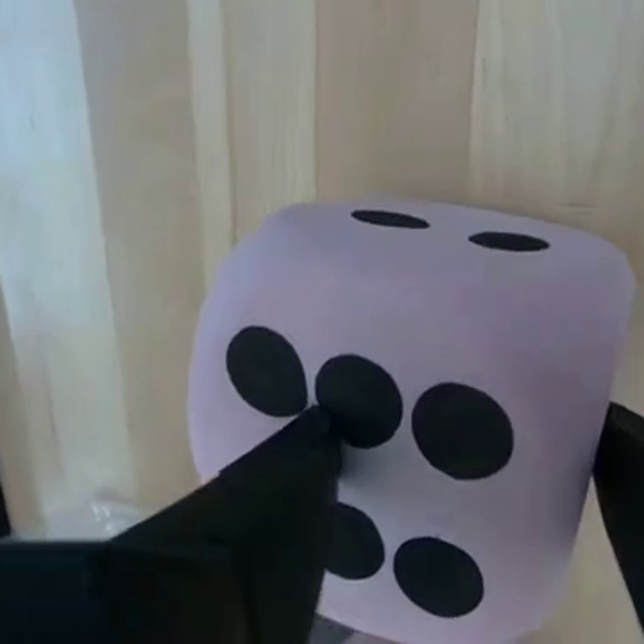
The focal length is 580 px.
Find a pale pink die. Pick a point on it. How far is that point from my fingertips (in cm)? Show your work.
Where the fingertips would meet: at (455, 428), depth ~ 11.0 cm
Pale pink die: at (406, 421), depth ~ 8.7 cm
Ahead = object depth - fingertip depth = 8.7 - 11.0 = -2.3 cm
Right of the fingertips ~ -0.9 cm
Down from the fingertips ~ -0.5 cm
Straight-line distance = sqrt(ahead**2 + right**2 + down**2) = sqrt((-2.3)**2 + (-0.9)**2 + (-0.5)**2) = 2.5 cm
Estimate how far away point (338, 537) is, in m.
0.100
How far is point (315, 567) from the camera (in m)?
0.090
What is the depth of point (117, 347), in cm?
15.6
